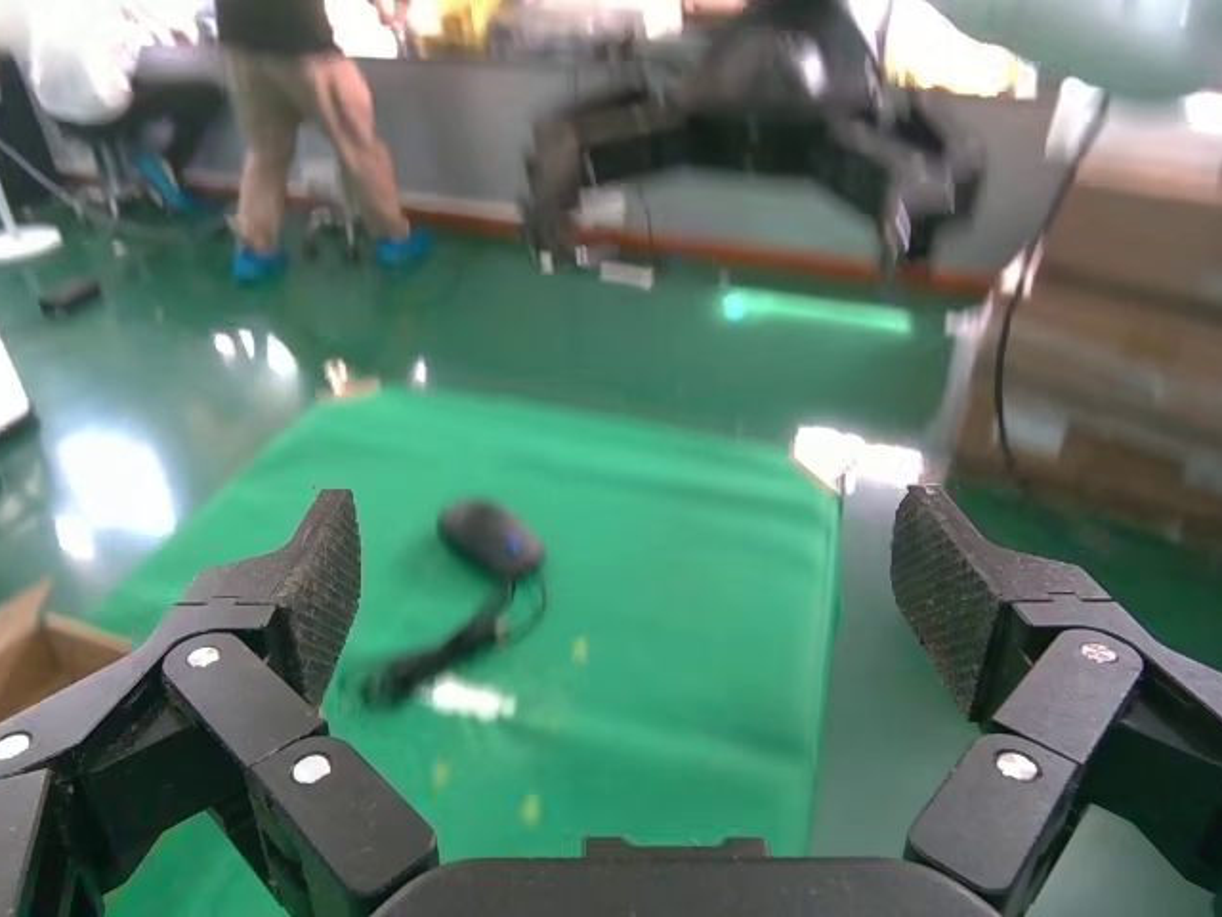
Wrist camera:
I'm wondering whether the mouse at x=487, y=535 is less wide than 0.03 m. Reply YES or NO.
NO
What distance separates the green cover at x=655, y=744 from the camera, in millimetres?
The depth is 576 mm.
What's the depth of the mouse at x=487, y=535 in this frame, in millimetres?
It's 706 mm away.
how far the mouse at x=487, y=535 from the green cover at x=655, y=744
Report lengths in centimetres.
Around 22.8 cm, point to point.
